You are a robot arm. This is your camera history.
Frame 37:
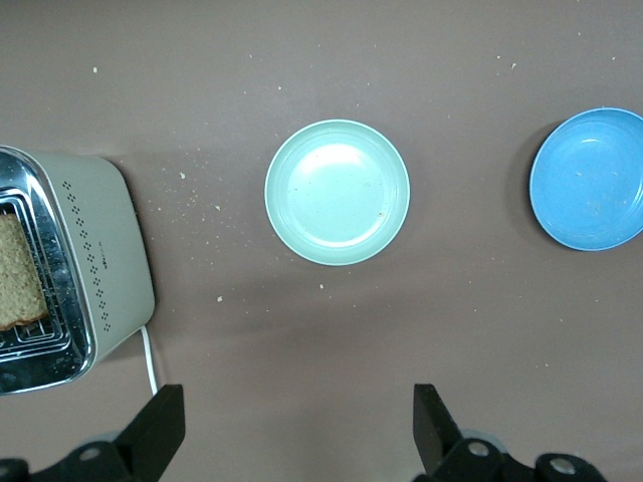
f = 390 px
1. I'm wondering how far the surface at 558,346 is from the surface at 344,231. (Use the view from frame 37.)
38.2 cm.
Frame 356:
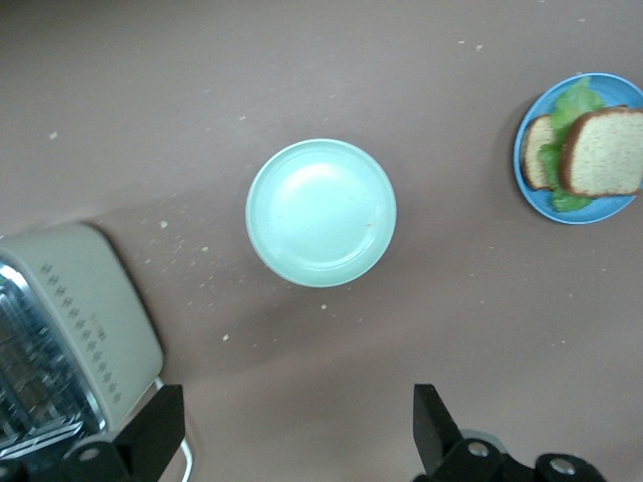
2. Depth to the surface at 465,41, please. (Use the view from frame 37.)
52.7 cm.
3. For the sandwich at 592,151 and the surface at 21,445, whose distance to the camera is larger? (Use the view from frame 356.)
The sandwich at 592,151.
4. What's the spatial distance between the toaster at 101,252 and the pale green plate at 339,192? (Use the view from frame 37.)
30.6 cm.
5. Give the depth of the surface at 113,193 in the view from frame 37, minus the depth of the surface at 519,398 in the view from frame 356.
-12.4 cm.
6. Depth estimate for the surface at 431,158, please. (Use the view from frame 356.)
53.5 cm.
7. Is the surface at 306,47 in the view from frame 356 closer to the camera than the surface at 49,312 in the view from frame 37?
No.
